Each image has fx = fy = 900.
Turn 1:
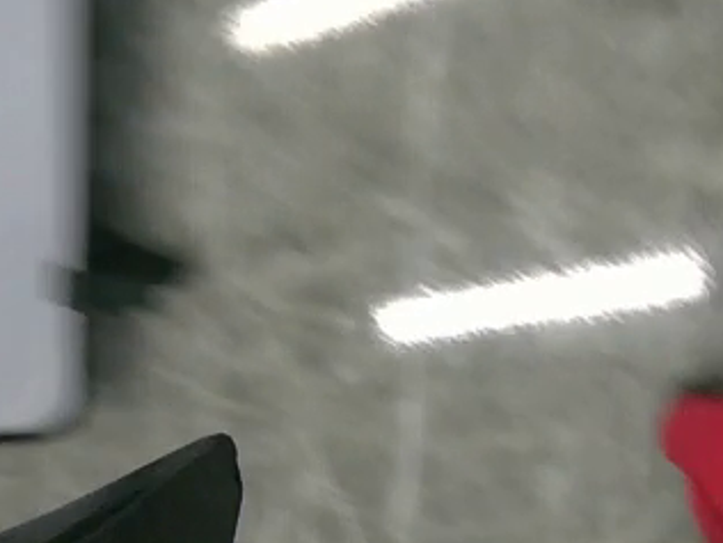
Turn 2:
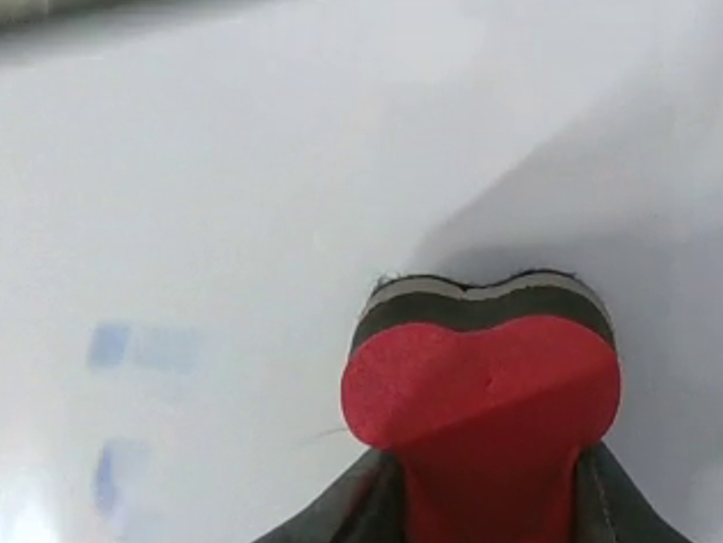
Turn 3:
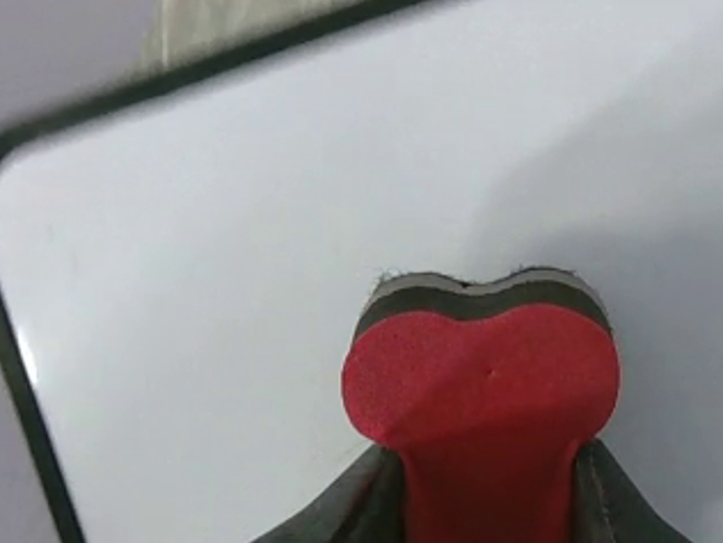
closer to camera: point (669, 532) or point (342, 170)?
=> Point (669, 532).
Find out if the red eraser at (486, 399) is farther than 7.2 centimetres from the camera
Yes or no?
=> Yes.
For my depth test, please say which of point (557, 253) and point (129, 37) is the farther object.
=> Point (129, 37).
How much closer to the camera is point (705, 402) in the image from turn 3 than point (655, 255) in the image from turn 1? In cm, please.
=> 10.5 centimetres.
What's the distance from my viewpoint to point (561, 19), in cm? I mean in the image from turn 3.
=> Around 14.0 centimetres.
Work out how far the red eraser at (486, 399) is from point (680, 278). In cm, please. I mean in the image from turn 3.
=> Around 3.9 centimetres.
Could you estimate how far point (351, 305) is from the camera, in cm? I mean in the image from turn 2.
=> Around 14.2 centimetres.
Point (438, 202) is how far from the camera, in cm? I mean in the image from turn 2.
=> Around 13.3 centimetres.
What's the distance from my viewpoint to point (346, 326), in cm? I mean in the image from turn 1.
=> Around 30.5 centimetres.
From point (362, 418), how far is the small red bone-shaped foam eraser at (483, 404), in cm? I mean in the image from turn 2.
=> Around 1.7 centimetres.
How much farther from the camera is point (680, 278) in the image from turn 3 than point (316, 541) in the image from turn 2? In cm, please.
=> 4.1 centimetres.
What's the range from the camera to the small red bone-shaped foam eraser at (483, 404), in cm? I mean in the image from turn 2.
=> Around 12.3 centimetres.
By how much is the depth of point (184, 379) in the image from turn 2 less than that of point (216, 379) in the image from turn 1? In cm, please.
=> 18.9 centimetres.
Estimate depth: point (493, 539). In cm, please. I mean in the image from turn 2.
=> Around 12.8 centimetres.
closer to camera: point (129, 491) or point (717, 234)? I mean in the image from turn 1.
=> Point (129, 491).
